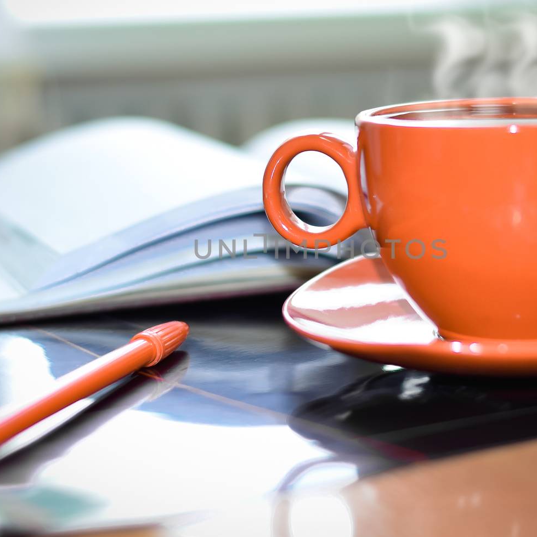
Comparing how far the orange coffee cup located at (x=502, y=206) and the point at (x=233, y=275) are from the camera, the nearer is the orange coffee cup located at (x=502, y=206).
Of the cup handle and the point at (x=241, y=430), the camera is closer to the point at (x=241, y=430).
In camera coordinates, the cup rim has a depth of 427 millimetres.
